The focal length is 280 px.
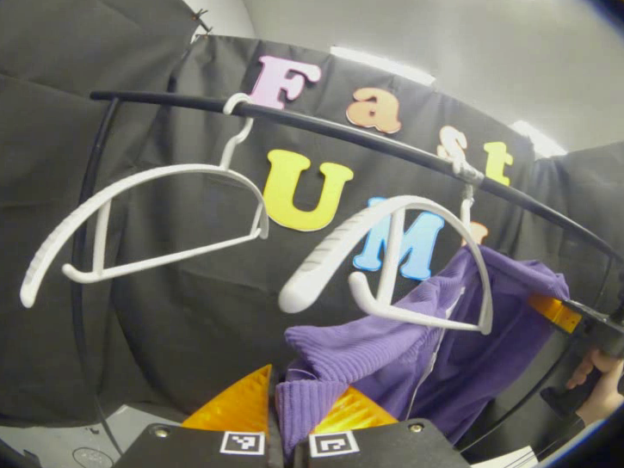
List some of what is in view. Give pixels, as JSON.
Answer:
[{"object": "purple knit sweater", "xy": [460, 341]}, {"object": "black clothes rail", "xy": [349, 138]}]

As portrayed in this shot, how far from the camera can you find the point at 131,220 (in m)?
0.965

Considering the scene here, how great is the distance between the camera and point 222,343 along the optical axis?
103.7cm

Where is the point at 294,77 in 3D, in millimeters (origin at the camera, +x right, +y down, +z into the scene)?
(-60, -848, 1120)

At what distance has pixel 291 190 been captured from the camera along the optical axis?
112.1cm

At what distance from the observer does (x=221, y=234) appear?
1055mm

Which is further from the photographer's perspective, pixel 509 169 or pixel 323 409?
pixel 509 169

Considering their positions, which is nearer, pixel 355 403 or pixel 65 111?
pixel 355 403

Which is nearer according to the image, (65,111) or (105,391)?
(65,111)

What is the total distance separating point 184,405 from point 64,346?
721 millimetres

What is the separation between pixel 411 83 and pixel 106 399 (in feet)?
7.893

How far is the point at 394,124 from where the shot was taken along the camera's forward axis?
1197 millimetres

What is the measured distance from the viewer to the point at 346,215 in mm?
1160

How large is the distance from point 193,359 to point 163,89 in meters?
1.426

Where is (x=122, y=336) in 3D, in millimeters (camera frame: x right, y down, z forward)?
(-845, 555, 957)

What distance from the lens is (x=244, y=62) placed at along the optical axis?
1085 millimetres

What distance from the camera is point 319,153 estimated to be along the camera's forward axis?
1142mm

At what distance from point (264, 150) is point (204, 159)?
25.9 centimetres
